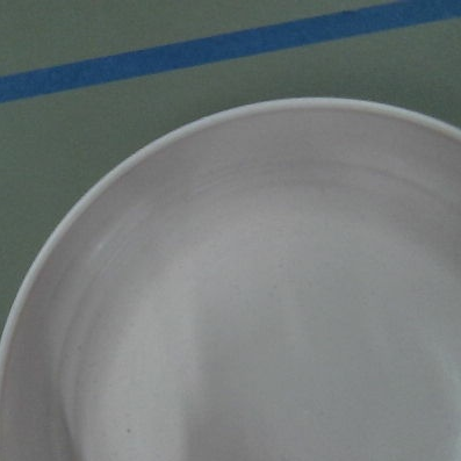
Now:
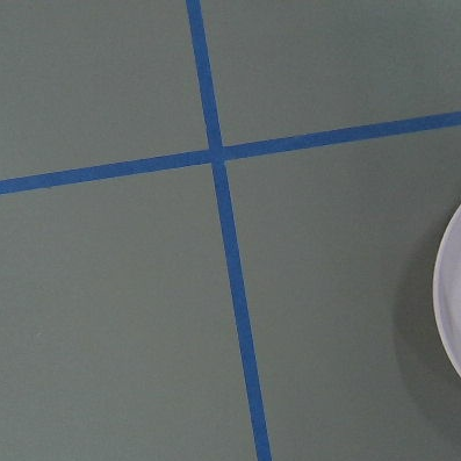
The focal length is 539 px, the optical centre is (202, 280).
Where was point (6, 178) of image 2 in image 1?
out of view
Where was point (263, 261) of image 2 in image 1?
out of view
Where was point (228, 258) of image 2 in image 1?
out of view
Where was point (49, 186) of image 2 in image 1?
out of view
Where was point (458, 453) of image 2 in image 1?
out of view
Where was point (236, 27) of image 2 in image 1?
out of view
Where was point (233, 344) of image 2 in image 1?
out of view
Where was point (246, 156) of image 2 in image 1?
out of view
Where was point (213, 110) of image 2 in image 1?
out of view
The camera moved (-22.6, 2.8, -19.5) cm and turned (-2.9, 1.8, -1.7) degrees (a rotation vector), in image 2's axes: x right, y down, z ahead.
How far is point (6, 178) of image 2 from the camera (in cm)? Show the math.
In image 1: out of view, so can't triangulate
Depth by eye ≈ 38.9 cm
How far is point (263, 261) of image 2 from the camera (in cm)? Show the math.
In image 1: out of view, so can't triangulate
Depth by eye ≈ 38.8 cm
